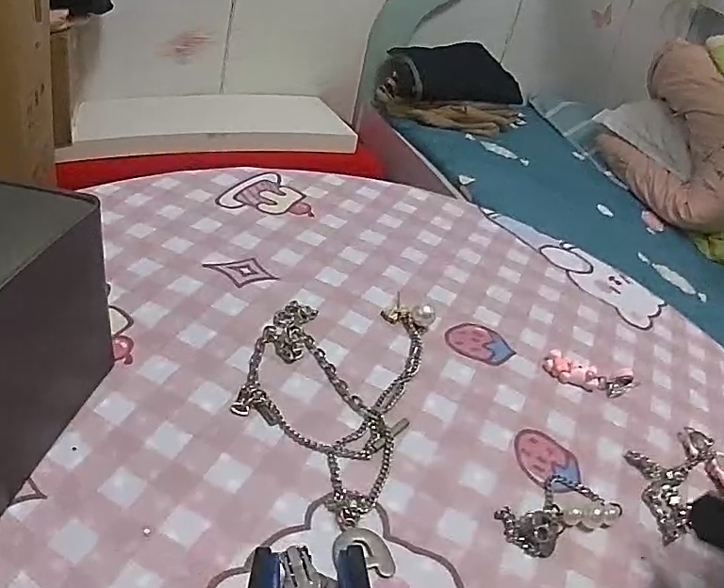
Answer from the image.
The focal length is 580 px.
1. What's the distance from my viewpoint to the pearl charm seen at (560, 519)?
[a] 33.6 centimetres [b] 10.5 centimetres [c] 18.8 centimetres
[c]
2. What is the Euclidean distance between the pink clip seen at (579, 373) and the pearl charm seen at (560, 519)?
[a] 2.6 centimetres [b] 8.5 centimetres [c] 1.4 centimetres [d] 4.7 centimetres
[b]
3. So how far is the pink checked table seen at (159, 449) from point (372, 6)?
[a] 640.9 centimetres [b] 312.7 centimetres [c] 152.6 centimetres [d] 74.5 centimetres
[c]
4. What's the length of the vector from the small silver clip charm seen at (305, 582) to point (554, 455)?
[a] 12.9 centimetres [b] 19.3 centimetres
[a]
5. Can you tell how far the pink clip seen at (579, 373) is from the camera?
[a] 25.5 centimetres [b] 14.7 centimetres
[a]
